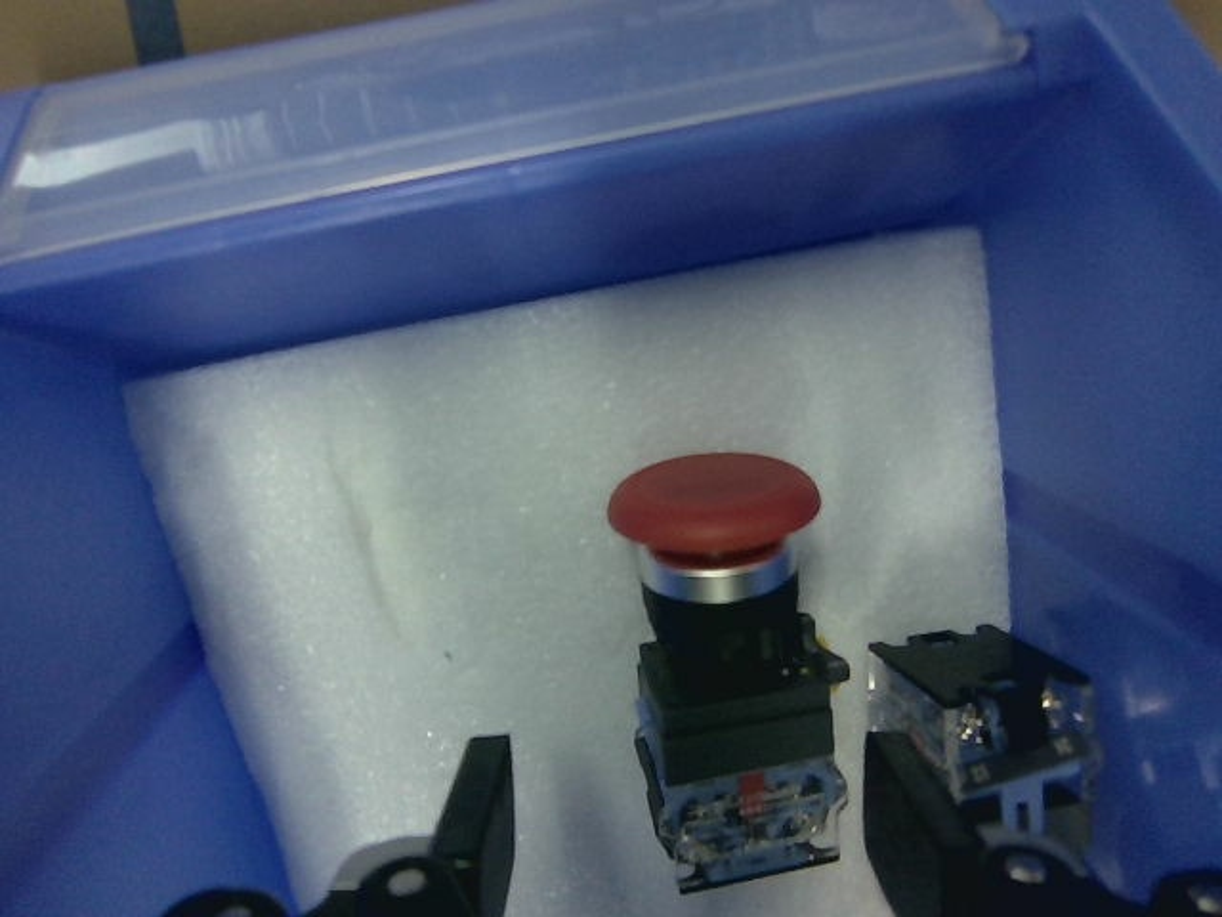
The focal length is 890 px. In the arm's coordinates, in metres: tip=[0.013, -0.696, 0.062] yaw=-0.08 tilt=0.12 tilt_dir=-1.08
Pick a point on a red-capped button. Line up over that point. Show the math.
Red-capped button: pixel (715, 505)
Going straight down, the gripper lands at: (684, 776)
Gap right in the image ≈ 0.006 m
Gap up in the image ≈ 0.051 m
Image right, in the arm's axes = (cos(yaw), sin(yaw)) = (cos(-0.08), sin(-0.08)) = (0.997, -0.080)
Image up, in the arm's axes = (-sin(yaw), cos(yaw)) = (0.080, 0.997)
Move = gap right × image right + gap up × image up = 0.006 × (0.997, -0.080) + 0.051 × (0.080, 0.997) = (0.010, 0.050) m
Goal = tip + move = (0.013, -0.696) + (0.010, 0.050) = (0.023, -0.646) m
Length of the move = √(0.010² + 0.050²) = 0.051 m
Lined up before the move (within 0.02 m)? 0.051 ≥ 0.02, so no
